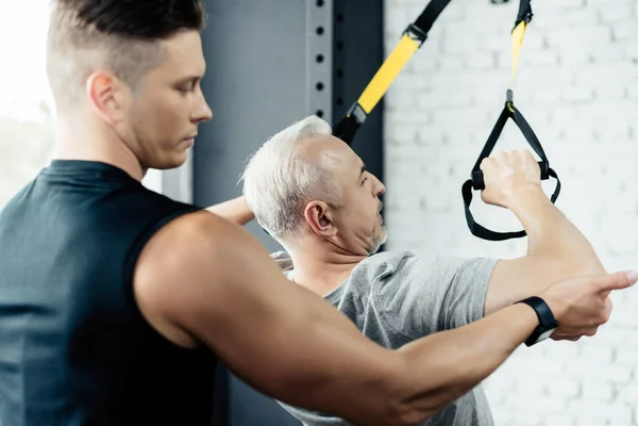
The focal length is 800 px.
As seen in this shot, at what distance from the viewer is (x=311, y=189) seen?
154 cm

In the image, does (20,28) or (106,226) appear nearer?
(106,226)

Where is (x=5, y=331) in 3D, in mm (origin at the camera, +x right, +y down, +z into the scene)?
(-369, 140, 940)

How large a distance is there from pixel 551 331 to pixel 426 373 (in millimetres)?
244

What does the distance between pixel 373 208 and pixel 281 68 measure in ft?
4.50

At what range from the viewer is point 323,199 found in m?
1.54

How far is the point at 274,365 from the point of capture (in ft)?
2.85

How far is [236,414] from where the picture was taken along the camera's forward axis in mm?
2902

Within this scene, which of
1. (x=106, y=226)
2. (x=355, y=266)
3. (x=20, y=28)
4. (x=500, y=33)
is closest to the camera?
(x=106, y=226)

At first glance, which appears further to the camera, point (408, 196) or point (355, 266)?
point (408, 196)

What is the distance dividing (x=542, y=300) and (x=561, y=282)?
0.07 m

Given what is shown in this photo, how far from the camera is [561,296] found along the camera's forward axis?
112 centimetres

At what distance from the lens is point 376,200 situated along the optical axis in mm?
1619

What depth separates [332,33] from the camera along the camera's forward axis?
2.68 meters

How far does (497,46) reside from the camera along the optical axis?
9.56ft

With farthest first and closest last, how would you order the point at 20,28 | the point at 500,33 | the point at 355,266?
the point at 500,33 → the point at 20,28 → the point at 355,266

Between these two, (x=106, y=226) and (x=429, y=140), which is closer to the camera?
(x=106, y=226)

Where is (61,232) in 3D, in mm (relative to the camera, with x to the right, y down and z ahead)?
(-289, 22, 893)

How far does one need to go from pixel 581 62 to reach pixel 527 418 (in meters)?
1.27

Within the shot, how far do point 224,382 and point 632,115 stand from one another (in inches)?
67.4

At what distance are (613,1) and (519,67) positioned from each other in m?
0.38

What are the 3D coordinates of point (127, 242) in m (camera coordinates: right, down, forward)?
(-0.20, 0.03, 0.84)

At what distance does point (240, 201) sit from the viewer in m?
1.78
